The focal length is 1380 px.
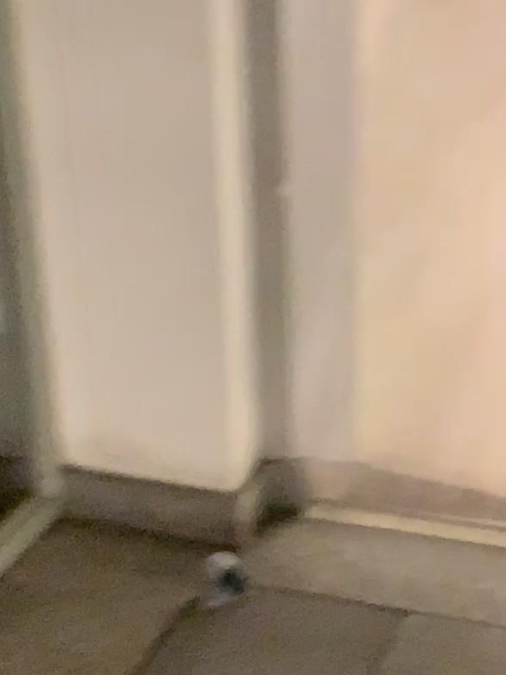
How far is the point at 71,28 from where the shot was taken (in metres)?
2.25

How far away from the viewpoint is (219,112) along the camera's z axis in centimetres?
231

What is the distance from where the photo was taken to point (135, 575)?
2456mm

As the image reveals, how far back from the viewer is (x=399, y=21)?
266 cm

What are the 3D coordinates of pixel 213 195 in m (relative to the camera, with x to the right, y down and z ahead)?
(-0.07, -0.24, 2.35)

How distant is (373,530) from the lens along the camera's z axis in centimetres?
254

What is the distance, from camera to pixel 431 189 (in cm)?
286

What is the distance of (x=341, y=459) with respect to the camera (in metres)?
2.99

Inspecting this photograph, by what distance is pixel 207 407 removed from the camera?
8.26 ft

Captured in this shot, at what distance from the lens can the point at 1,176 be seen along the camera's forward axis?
258 cm
